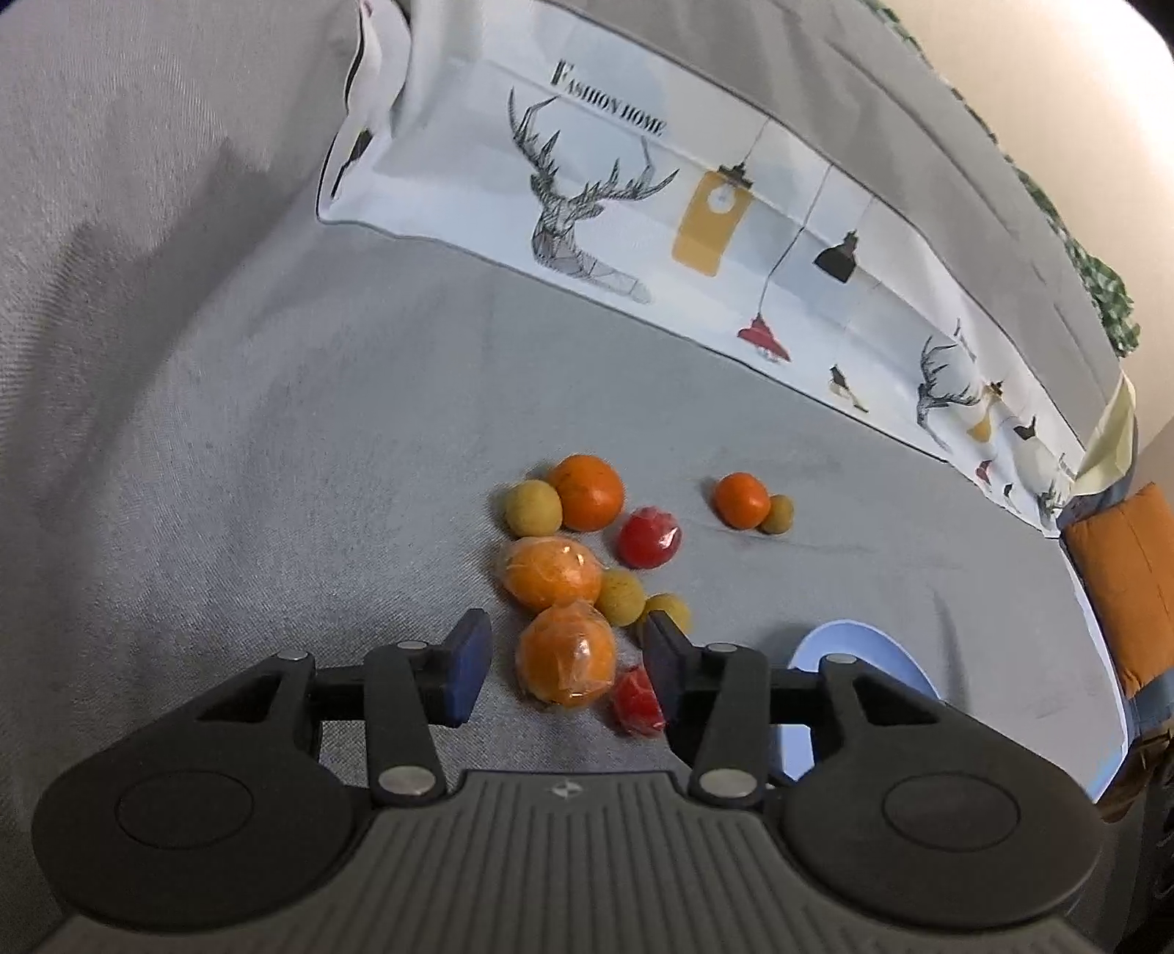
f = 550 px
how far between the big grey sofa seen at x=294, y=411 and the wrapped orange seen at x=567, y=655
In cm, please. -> That's roughly 16.6 centimetres.
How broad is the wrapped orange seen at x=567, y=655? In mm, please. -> Roughly 38 millimetres.
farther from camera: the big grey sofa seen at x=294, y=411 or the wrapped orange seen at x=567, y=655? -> It would be the big grey sofa.
